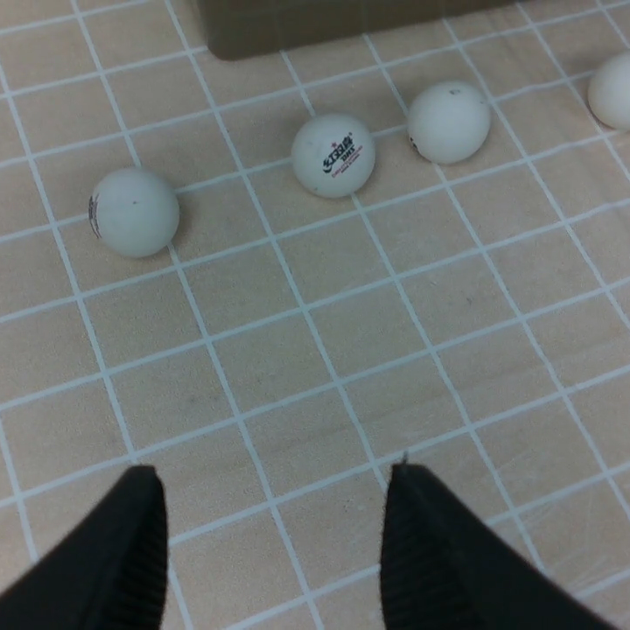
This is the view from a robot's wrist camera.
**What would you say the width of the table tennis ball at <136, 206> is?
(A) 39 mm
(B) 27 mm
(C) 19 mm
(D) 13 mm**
A

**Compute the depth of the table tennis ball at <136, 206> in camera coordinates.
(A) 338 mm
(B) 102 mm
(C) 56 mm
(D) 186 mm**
A

